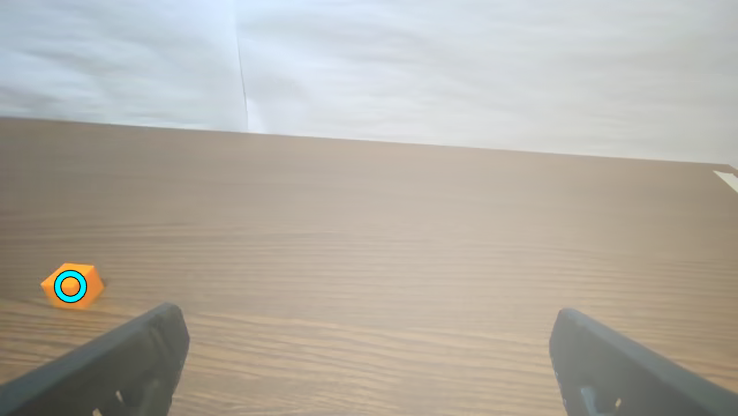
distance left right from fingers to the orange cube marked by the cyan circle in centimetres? 24.3 centimetres left
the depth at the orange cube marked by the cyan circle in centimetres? 30.4 centimetres
